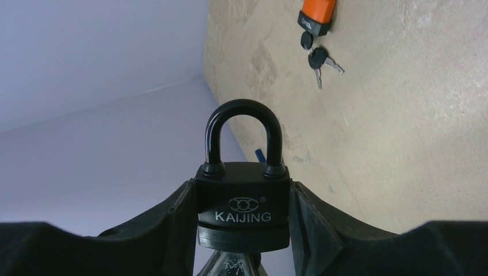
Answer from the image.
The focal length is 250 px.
With pixel rows counted downward from the top edge, which has the smaller row number, the thin key near <329, 61> or the padlock?
A: the padlock
B: the thin key
Answer: B: the thin key
If you cropped inward from the right edge of this photo, which would be cut off first, the thin key near <329, 61> or the padlock?
A: the thin key
B: the padlock
Answer: A: the thin key
Ranking the objects by how close they appear to the image's bottom edge, closest first, does the padlock rank above the thin key near <329, 61>?
A: yes
B: no
Answer: A: yes
Swiping on a touchscreen showing this image from the thin key near <329, 61> straight over to the padlock, would the swipe go right or left?
A: right
B: left
Answer: B: left
Moving the thin key near <329, 61> and the padlock only sideways so that one eclipses the other as seen from the camera, which gets eclipsed, the padlock or the thin key near <329, 61>?
A: the padlock
B: the thin key
Answer: B: the thin key
